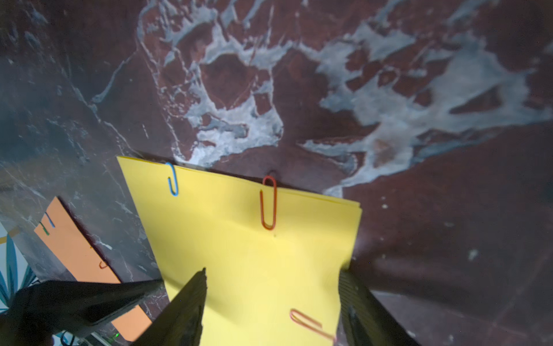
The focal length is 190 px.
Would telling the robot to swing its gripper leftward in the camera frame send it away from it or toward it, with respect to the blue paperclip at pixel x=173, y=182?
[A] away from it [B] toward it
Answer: B
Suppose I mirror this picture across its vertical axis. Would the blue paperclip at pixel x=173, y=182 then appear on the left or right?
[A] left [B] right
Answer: B
